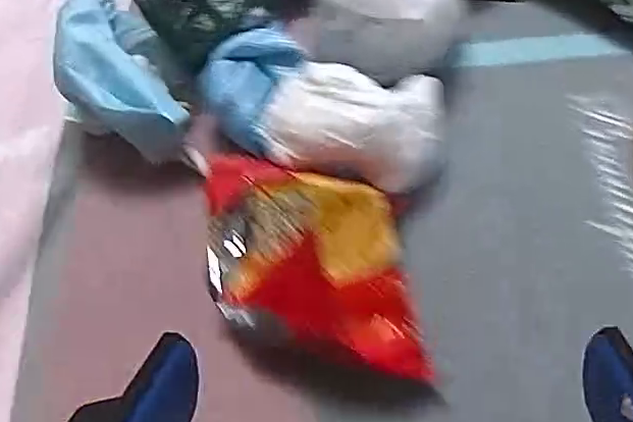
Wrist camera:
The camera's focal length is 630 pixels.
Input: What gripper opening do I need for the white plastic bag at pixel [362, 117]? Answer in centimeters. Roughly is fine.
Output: Roughly 3 centimeters
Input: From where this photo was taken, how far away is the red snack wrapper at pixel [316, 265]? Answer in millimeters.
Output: Roughly 183 millimeters
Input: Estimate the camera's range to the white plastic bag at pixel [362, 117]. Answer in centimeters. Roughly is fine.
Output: Roughly 20 centimeters
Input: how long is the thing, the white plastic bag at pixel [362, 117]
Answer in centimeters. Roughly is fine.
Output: Roughly 6 centimeters
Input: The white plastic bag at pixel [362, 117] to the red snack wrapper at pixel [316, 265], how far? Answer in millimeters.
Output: Roughly 51 millimeters
